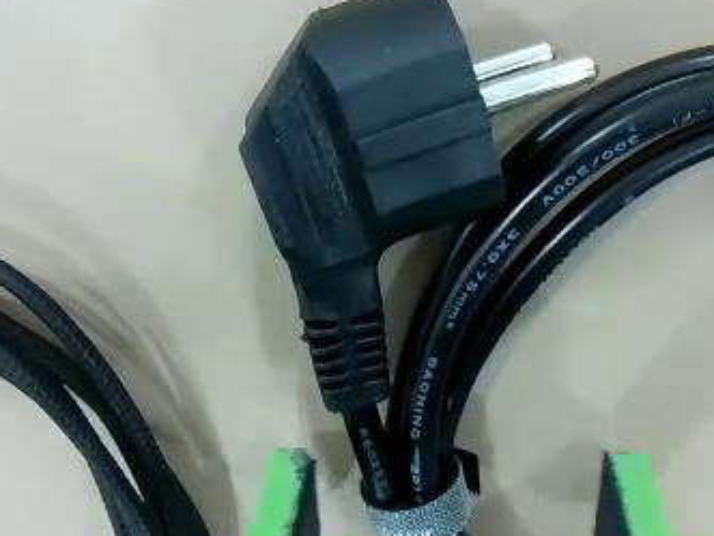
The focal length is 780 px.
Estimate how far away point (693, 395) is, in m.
0.150
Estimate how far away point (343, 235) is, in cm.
11.5
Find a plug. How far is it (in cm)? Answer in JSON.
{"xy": [368, 143], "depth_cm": 10.4}
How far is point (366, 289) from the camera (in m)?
0.123
